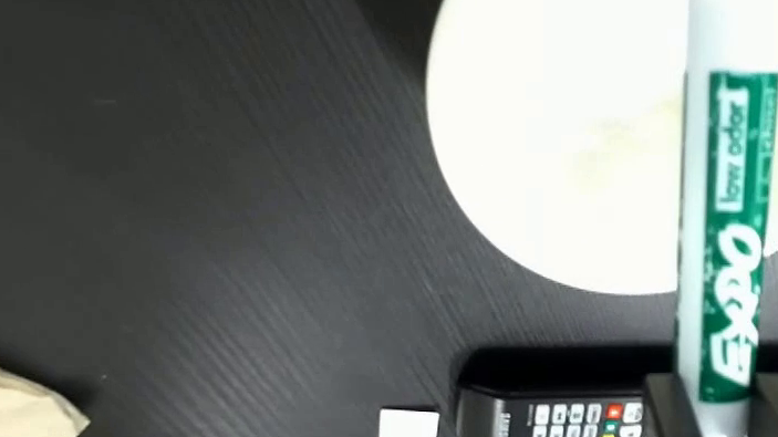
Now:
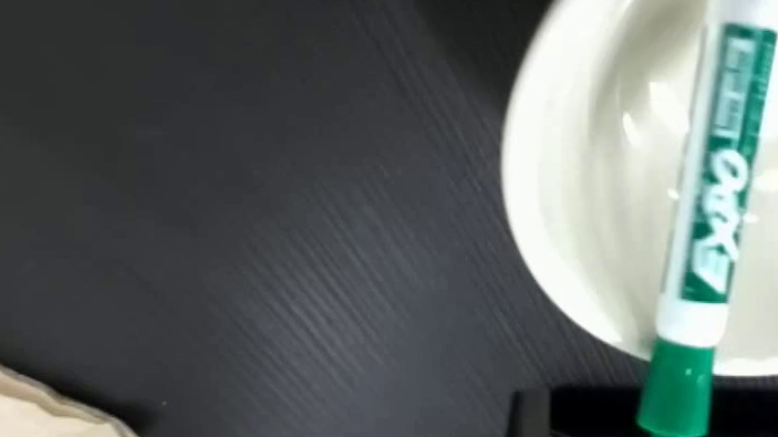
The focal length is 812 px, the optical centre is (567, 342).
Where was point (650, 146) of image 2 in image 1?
[548, 106]
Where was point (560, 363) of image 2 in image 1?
[479, 321]
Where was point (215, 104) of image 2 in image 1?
[165, 74]
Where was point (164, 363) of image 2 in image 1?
[105, 334]
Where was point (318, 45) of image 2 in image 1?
[259, 20]
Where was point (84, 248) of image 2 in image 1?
[34, 216]
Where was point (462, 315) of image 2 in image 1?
[389, 277]
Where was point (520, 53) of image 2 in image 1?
[435, 27]
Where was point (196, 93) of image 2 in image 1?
[148, 63]
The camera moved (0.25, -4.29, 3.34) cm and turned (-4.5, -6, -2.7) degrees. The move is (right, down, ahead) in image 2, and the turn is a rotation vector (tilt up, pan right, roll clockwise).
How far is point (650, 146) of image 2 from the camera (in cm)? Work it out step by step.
In image 1: (548, 106)
Lens distortion: small
Corrected for the turn = (548, 106) rotated by (4.5, 6, 2.7) degrees = (647, 35)
Disparity in y = 35 - 146 = -111 px
Pixels from centre = 35 - 342 = -307 px
Depth = (focal length * move down - pixels from centre * move ahead) / disparity = (812 * (-4.29) - (-307) * 3.34) / (-111) = (-3483.48 - (-1025.38)) / (-111) = -2458.1 / (-111) = 22.1 cm
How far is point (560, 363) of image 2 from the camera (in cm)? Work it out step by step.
In image 1: (479, 321)
Lens distortion: small
Corrected for the turn = (479, 321) rotated by (4.5, 6, 2.7) degrees = (567, 255)
Disparity in y = 255 - 363 = -108 px
Pixels from centre = 255 - 342 = -87 px
Depth = (focal length * move down - pixels from centre * move ahead) / disparity = (812 * (-4.29) - (-87) * 3.34) / (-108) = (-3483.48 - (-290.58)) / (-108) = -3192.9 / (-108) = 29.6 cm
